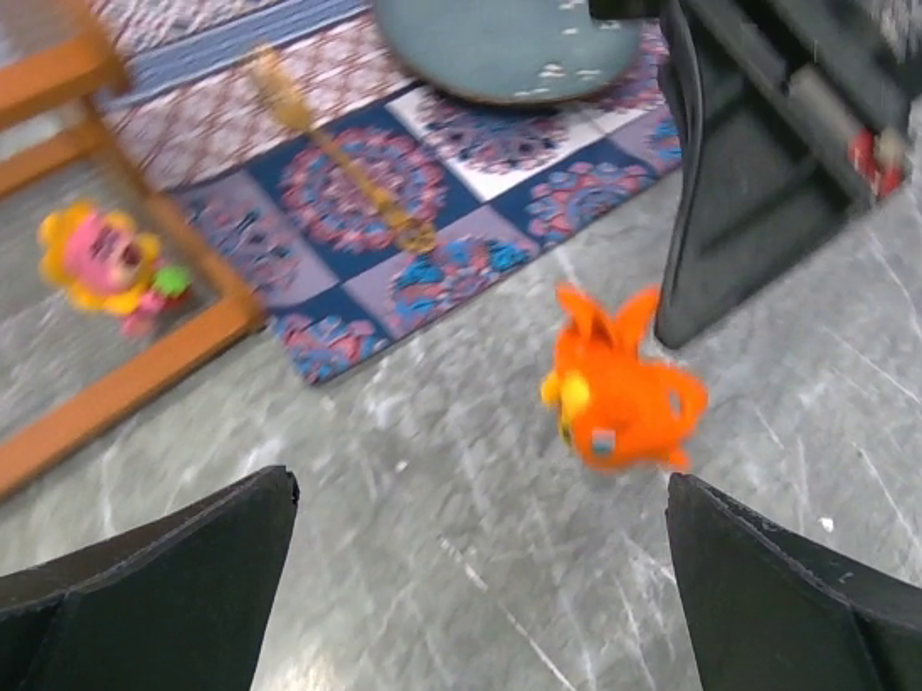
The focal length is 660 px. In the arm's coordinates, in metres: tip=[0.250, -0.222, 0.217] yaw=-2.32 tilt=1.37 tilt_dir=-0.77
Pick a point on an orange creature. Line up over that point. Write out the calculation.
Orange creature: at (630, 411)
Spot straight below the gripper: (445, 633)
Error right in the picture: about 0.050 m
Error up in the picture: about 0.046 m
Picture right, in the arm's axes = (cos(yaw), sin(yaw)) = (cos(-2.32), sin(-2.32)) = (-0.681, -0.732)
Picture up, in the arm's axes = (-sin(yaw), cos(yaw)) = (0.732, -0.681)
Move = error right * picture right + error up * picture up = 0.050 * (-0.681, -0.732) + 0.046 * (0.732, -0.681) = (0.000, -0.068) m
Goal = tip + move = (0.250, -0.222) + (0.000, -0.068) = (0.250, -0.290) m
Length of the move = sqrt(0.000^2 + (-0.068)^2) = 0.068 m
Lined up before moving (within 0.02 m)? 0.068 >= 0.02, so no
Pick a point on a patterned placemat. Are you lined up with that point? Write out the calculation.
Patterned placemat: at (510, 184)
Spot straight below the gripper: (445, 633)
Error right in the picture: about 0.028 m
Error up in the picture: about 0.298 m
Picture right, in the arm's axes = (cos(yaw), sin(yaw)) = (cos(-2.32), sin(-2.32)) = (-0.681, -0.732)
Picture up, in the arm's axes = (-sin(yaw), cos(yaw)) = (0.732, -0.681)
Move = error right * picture right + error up * picture up = 0.028 * (-0.681, -0.732) + 0.298 * (0.732, -0.681) = (0.199, -0.223) m
Goal = tip + move = (0.250, -0.222) + (0.199, -0.223) = (0.449, -0.445) m
Length of the move = sqrt(0.199^2 + (-0.223)^2) = 0.299 m
Lined up (within 0.02 m)? 0.299 >= 0.02, so no
